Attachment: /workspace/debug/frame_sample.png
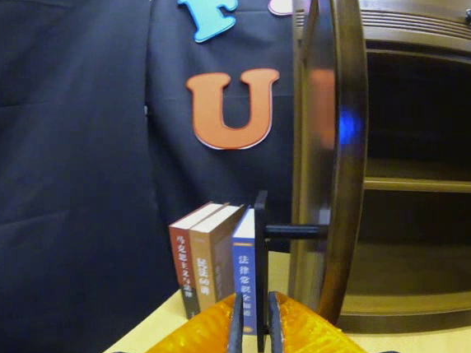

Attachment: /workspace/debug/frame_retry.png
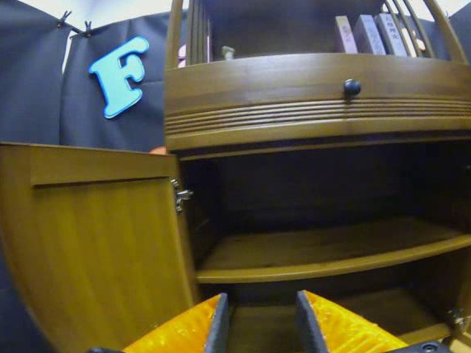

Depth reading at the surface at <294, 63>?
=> 21.9 cm
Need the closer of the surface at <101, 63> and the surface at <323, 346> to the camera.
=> the surface at <323, 346>
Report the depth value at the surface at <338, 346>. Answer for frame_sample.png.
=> 7.4 cm
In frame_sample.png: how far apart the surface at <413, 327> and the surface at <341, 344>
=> 40.2 cm
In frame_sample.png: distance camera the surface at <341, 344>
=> 7.6 cm
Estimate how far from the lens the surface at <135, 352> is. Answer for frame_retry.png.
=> 7.2 cm
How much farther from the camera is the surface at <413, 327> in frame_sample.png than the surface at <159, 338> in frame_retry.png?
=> 21.3 cm
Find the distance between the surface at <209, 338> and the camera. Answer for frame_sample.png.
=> 8.8 cm
